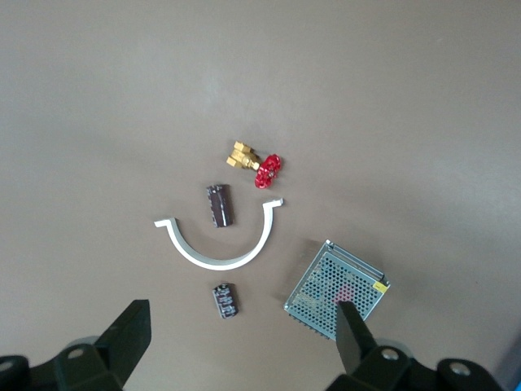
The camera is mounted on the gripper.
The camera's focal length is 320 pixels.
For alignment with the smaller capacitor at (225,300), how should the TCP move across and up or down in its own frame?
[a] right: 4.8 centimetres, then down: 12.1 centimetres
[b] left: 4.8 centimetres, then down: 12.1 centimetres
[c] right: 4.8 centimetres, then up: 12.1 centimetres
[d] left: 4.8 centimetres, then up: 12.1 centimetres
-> b
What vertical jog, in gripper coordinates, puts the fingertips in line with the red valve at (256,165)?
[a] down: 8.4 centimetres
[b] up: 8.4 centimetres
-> b
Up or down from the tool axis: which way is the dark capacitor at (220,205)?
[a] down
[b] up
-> b
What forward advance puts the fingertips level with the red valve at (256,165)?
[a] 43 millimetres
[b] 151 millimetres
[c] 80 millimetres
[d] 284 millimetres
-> d
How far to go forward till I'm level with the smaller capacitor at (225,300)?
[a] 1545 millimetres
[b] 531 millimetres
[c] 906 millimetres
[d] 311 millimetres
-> d
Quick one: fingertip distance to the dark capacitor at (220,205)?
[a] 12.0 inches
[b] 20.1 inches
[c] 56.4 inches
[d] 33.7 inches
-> a
